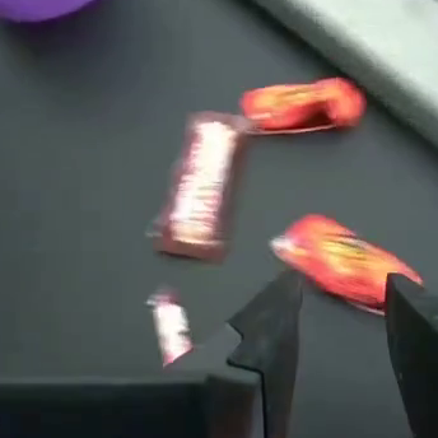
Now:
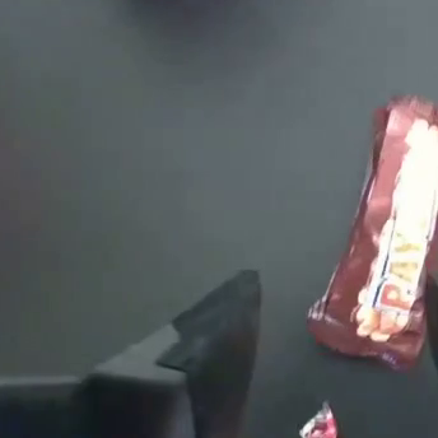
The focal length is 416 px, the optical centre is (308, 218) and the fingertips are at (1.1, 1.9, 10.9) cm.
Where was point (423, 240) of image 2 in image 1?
[215, 182]
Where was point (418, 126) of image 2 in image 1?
[213, 125]
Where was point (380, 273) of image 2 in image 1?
[188, 201]
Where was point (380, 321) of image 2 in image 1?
[188, 230]
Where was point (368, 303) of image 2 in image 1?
[181, 220]
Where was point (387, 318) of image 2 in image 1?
[194, 229]
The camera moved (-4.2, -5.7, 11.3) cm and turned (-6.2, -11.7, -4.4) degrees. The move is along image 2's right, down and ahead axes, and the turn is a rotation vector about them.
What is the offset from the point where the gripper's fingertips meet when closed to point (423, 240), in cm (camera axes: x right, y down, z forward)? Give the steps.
Same point in image 1: (215, 182)
Lens distortion: small
With the camera's turn undone = (215, 182) rotated by (6.2, 11.7, 4.4) degrees = (305, 134)
Shift in x = 305 − 423 = -118 px
Pixels from centre = 305 − 308 = -3 px
Depth = (focal length × move right − pixels from centre × move ahead) / shift = (416 × (-4.2) − (-3) × 11.3) / (-118) = (-1747.2 − (-33.9)) / (-118) = -1713.3 / (-118) = 14.5 cm
Right of the camera = (x − centre x) × depth / focal length = (423 − 308) × 14.5 / 416 = 4.0 cm
Down from the camera = (y − centre y) × depth / focal length = (240 − 218) × 14.5 / 416 = 0.8 cm
From the fingertips = (right, down, depth) − fingertips = (4.0, 0.8, 14.5) − (1.1, 1.9, 10.9) = (2.9, -1.1, 3.6) cm
Would closing now pinch that exact spot? no
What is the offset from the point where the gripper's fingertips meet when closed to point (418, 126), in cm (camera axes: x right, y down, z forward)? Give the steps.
Same point in image 1: (213, 125)
Lens distortion: small
With the camera's turn undone = (213, 125) rotated by (6.2, 11.7, 4.4) degrees = (307, 75)
Shift in x = 307 − 418 = -111 px
Pixels from centre = 307 − 308 = -1 px
Depth = (focal length × move right − pixels from centre × move ahead) / shift = (416 × (-4.2) − (-1) × 11.3) / (-111) = (-1747.2 − (-11.3)) / (-111) = -1735.9 / (-111) = 15.6 cm
Right of the camera = (x − centre x) × depth / focal length = (418 − 308) × 15.6 / 416 = 4.1 cm
Down from the camera = (y − centre y) × depth / focal length = (126 − 218) × 15.6 / 416 = -3.5 cm
From the fingertips = (right, down, depth) − fingertips = (4.1, -3.5, 15.6) − (1.1, 1.9, 10.9) = (3.0, -5.4, 4.7) cm
Would closing now pinch that exact spot? no
